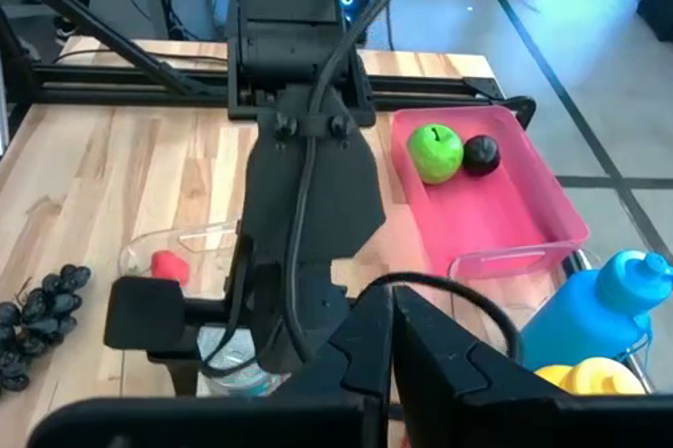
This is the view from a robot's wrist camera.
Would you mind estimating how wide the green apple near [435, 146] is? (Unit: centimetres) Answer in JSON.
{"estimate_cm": 7.4}
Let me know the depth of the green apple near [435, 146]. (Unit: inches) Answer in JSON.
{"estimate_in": 22.4}
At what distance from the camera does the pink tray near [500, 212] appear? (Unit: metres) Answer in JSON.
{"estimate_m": 0.605}
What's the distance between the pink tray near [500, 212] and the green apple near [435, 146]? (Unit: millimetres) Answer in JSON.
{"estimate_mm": 134}
